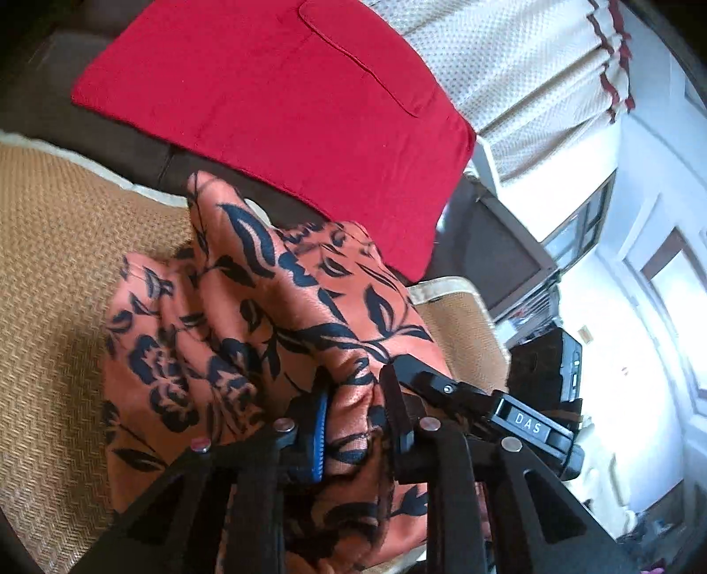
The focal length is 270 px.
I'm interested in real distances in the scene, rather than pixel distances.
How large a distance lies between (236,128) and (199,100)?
0.09m

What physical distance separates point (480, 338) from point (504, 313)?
1.145ft

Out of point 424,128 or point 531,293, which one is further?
point 531,293

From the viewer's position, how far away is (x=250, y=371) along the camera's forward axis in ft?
0.43

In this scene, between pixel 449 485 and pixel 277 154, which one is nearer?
pixel 449 485

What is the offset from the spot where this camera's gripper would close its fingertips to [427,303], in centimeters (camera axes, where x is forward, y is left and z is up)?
(60.1, -20.5, 2.7)

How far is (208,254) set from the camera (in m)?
0.13

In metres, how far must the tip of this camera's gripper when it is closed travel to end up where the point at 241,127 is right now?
0.44

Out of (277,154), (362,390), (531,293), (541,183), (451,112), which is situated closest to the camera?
(362,390)

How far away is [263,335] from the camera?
127 mm

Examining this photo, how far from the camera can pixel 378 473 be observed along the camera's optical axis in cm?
8.3

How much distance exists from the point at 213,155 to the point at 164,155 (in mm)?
85

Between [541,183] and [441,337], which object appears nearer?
[441,337]

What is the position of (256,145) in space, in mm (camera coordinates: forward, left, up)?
(392, 165, 266)

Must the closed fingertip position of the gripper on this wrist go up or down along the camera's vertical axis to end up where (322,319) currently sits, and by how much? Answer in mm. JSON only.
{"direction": "up", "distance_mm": 27}

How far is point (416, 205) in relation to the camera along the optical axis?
67.6 cm

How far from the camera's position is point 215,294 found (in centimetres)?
12.9

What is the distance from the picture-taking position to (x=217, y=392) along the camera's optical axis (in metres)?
0.13

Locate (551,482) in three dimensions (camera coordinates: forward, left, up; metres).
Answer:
(0.048, -0.056, -0.051)

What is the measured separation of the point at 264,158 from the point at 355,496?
1.596 ft

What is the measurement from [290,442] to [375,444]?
3.1 cm

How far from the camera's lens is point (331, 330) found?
109 mm

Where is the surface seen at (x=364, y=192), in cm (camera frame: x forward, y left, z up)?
(56.7, -2.6, 23.9)

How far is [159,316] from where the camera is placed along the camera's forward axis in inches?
5.62

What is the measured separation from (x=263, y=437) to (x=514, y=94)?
1.43 metres

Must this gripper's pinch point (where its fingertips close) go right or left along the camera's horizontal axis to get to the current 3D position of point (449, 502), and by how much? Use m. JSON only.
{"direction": "right", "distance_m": 0.023}

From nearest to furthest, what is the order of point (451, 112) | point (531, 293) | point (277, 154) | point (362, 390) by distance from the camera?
point (362, 390)
point (277, 154)
point (451, 112)
point (531, 293)
